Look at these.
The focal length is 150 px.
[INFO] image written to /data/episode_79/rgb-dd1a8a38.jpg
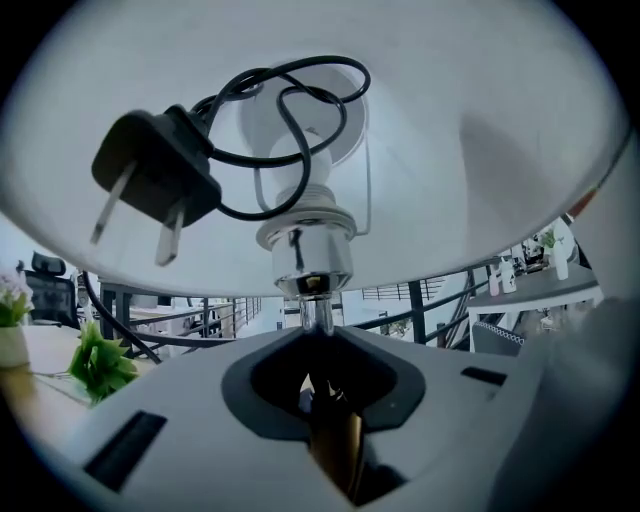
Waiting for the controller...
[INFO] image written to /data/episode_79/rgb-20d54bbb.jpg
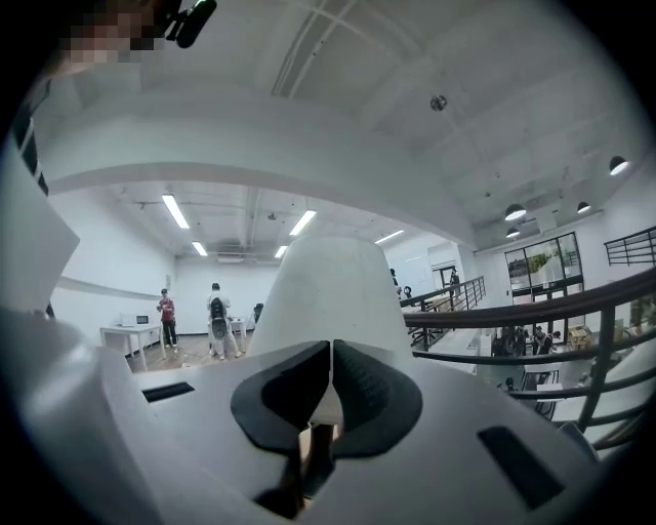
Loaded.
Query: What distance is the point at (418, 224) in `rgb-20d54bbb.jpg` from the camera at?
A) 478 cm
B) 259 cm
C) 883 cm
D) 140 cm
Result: B) 259 cm
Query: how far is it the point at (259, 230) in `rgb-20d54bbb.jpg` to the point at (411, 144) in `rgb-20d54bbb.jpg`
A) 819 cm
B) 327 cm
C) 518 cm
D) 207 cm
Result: C) 518 cm
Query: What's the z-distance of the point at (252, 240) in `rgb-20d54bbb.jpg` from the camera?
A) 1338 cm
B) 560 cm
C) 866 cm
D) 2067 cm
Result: B) 560 cm
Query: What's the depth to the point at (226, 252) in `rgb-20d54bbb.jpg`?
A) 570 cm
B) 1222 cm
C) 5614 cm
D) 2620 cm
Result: A) 570 cm
